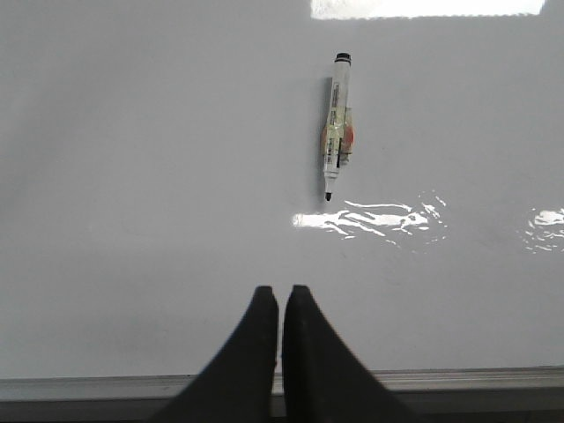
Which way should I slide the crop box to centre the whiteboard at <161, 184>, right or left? left
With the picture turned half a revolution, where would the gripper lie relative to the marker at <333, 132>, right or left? right
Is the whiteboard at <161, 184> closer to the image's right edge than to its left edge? no
